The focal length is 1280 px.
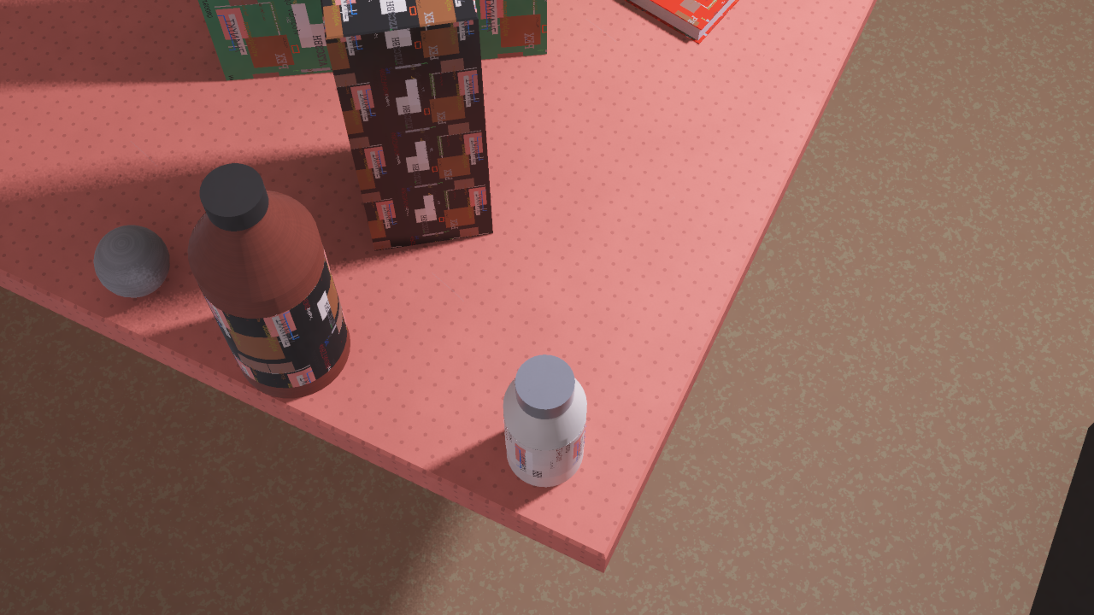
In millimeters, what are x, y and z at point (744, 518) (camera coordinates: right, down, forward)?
(207, 221, 1349)

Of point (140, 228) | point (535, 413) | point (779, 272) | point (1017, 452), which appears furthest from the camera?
point (779, 272)

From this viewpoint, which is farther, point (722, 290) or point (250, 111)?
point (250, 111)

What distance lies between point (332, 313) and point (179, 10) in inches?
11.79

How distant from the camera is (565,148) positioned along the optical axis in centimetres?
82.0

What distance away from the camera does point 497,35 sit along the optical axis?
2.727 ft

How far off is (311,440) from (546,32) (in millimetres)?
690

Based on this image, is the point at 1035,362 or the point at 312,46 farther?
the point at 1035,362

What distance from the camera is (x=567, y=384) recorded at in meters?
0.64

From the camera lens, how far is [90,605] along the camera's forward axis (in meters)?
1.30

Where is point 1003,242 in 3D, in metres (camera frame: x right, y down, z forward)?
(0.536, -0.077, 1.505)

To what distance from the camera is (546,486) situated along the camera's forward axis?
71.4 cm

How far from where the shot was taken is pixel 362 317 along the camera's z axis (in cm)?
76.3

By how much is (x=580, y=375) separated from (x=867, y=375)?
758 mm

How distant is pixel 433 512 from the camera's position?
4.432 ft

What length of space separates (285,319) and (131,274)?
0.14 m

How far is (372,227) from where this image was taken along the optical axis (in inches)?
29.91
